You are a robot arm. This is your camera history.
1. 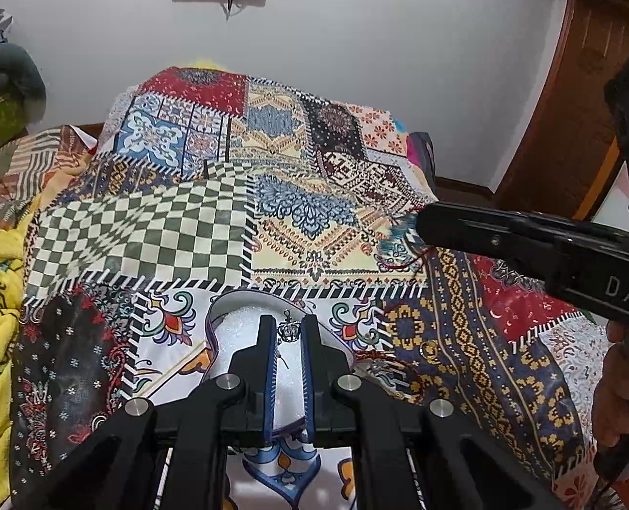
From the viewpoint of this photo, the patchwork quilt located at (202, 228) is 25 centimeters away.
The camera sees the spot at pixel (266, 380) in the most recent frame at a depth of 8 centimeters.
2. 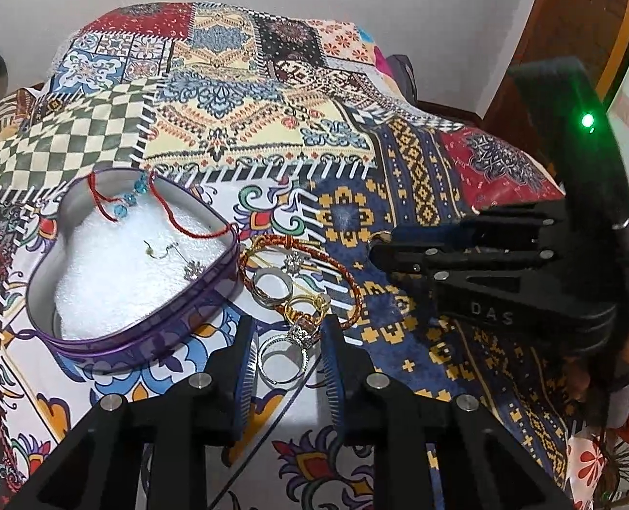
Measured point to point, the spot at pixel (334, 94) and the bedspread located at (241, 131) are 36 centimeters apart.
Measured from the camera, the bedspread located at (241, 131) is 19 centimeters away.
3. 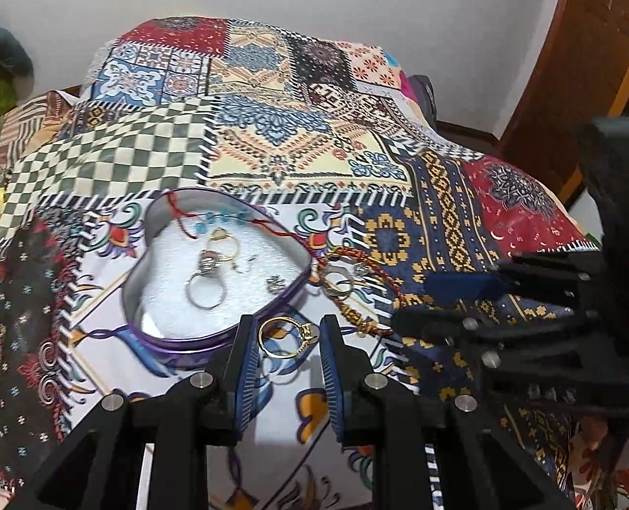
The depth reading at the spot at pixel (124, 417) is 6 centimeters.
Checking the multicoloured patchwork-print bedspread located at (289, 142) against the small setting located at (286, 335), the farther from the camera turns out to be the multicoloured patchwork-print bedspread.
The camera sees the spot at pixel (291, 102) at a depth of 37 centimeters.
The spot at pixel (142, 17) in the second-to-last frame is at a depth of 39 centimeters.
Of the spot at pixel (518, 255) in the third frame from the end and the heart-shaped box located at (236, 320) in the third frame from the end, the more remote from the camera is the heart-shaped box located at (236, 320) in the third frame from the end.
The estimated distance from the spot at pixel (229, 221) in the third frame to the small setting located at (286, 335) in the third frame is 8 centimeters.
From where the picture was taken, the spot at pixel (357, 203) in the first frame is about 35 centimeters away.
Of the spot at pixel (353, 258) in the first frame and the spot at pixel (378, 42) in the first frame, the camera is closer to the spot at pixel (353, 258) in the first frame.
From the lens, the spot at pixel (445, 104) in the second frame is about 175 centimeters away.
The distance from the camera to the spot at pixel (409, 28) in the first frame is 113 centimeters.
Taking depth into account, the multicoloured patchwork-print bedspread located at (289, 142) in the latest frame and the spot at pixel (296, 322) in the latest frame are 16 centimeters apart.
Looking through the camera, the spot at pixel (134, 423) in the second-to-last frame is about 6 centimeters away.
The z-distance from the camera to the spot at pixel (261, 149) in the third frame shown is 23 centimeters.
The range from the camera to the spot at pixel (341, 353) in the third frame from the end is 10 centimeters.
